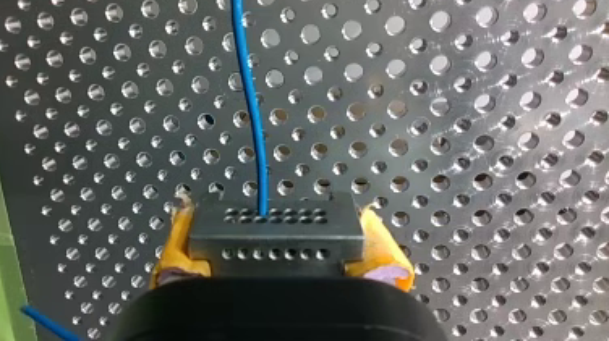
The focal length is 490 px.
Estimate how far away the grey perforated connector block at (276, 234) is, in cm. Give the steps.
True size ≈ 4.1 cm
Edges: (190, 236), (361, 234)
Size in pixels = sqrt((361 - 190)^2 + (236 - 234)^2) = 171 px
Distance from the camera = focal length * true size / size in pixels = 490 * 4.1 / 171 = 11.7 cm
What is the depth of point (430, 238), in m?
0.263
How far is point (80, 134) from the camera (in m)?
0.279
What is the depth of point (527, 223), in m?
0.251
